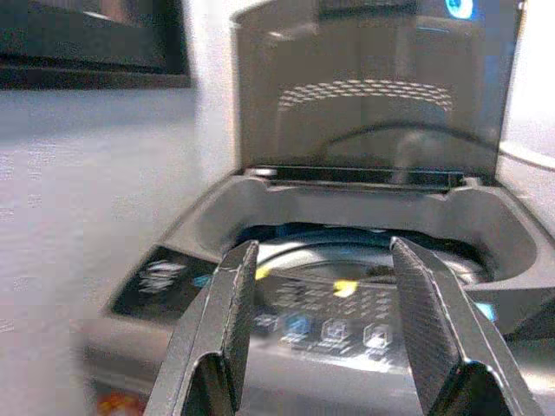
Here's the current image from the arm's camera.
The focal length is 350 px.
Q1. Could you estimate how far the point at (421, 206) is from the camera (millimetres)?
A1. 534 millimetres.

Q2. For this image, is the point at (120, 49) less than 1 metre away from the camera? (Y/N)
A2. Y.

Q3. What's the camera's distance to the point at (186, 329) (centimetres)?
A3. 7.3 centimetres.

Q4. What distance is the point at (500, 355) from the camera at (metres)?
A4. 0.065 metres.

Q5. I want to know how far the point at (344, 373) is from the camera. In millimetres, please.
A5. 239 millimetres.

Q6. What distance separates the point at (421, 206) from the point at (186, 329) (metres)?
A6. 0.518 metres.

